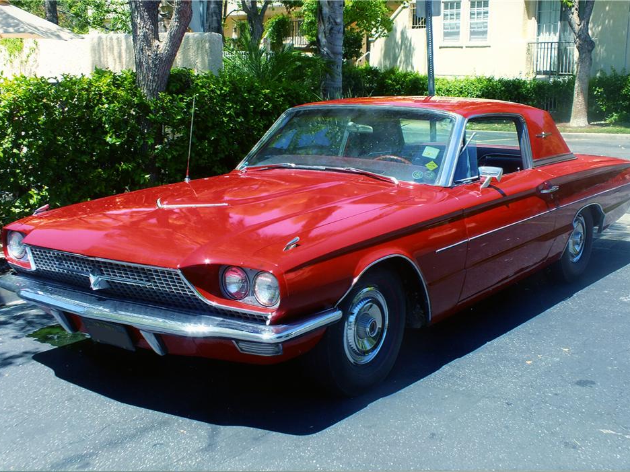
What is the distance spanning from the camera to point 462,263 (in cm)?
475

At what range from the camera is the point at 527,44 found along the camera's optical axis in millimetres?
27239

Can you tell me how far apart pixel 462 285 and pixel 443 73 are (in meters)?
26.3

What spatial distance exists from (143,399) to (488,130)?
314 cm

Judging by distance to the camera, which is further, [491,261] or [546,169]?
[546,169]

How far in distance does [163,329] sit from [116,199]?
5.22 feet

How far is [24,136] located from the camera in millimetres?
6528

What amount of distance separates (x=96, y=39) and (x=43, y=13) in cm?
2099

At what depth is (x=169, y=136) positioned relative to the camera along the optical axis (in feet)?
26.1

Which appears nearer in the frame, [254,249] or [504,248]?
[254,249]

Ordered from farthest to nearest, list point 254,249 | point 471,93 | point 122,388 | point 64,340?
point 471,93 > point 64,340 > point 122,388 > point 254,249

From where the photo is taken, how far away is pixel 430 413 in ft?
13.2

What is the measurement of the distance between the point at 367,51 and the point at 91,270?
33901 millimetres

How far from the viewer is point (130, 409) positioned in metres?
4.03

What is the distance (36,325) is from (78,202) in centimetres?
184

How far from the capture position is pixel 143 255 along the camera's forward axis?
3753 millimetres

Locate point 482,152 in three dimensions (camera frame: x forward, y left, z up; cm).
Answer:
(658, -146, 73)

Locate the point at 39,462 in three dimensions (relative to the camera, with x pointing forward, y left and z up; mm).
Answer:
(3481, 1273, -1046)

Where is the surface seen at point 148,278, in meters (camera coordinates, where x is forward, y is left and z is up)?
(3.79, 0.84, -0.21)

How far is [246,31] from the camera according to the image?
10327 millimetres

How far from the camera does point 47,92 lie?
263 inches

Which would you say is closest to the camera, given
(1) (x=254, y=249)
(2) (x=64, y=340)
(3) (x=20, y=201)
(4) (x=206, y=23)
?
(1) (x=254, y=249)

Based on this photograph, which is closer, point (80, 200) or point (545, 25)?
point (80, 200)
